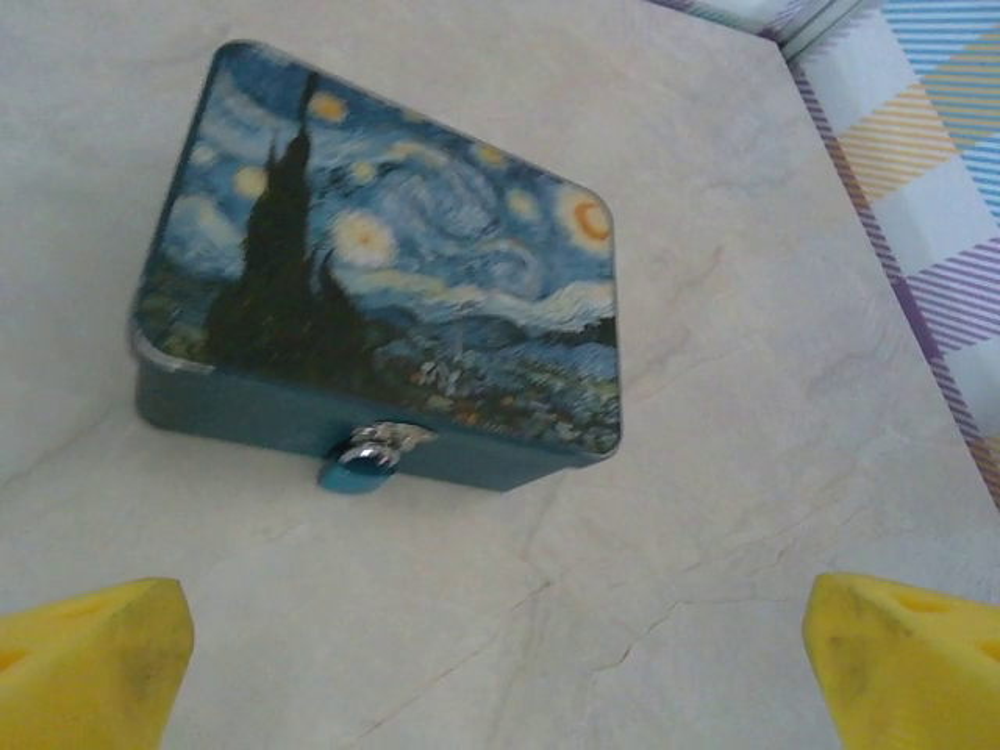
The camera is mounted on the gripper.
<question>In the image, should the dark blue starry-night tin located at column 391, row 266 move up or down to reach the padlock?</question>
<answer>down</answer>
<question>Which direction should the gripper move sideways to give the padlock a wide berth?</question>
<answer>right</answer>
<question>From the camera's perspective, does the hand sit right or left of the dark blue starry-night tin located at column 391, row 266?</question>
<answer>right</answer>
